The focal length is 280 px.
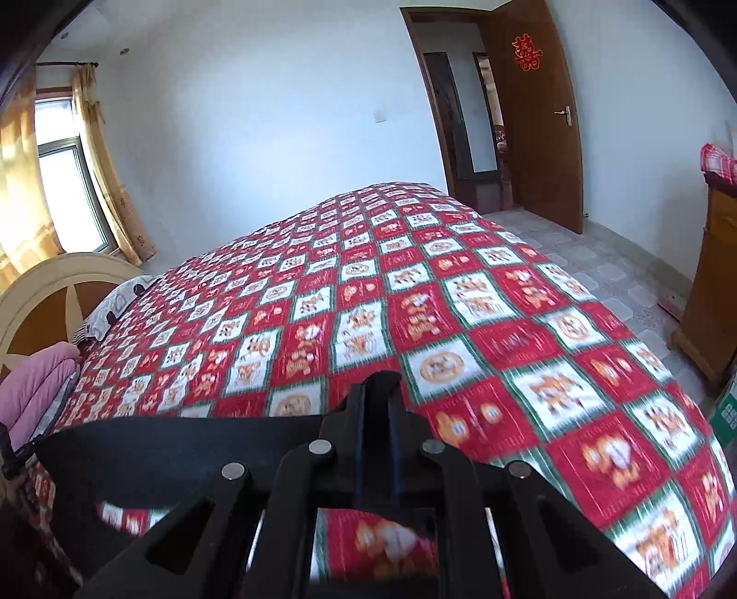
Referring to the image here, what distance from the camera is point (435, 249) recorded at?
595 mm

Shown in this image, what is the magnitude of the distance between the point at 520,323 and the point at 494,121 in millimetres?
4329

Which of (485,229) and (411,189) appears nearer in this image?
(485,229)

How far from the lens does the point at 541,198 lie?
2.018 metres

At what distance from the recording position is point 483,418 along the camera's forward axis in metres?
0.235

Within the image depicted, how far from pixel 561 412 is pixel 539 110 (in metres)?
2.414

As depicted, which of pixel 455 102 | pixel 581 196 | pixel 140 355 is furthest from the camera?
pixel 455 102

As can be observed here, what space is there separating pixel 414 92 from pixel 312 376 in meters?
2.332

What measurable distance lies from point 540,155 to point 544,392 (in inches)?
95.81

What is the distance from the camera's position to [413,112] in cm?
181.3

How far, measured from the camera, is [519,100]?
1.620 m

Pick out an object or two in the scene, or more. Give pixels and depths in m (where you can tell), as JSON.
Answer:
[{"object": "pants", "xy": [175, 447]}, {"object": "brown door", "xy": [539, 115], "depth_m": 1.510}, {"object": "wooden cabinet", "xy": [714, 286]}]

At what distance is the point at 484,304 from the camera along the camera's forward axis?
39.8cm

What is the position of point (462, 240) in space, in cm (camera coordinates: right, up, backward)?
(20.6, 17.3, -60.2)

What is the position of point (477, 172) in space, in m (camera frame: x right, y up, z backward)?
(1.531, 2.095, -3.509)

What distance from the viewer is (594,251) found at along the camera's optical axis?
56.56 inches

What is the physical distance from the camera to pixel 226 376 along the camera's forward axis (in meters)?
0.431

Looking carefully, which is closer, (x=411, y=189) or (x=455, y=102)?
(x=411, y=189)
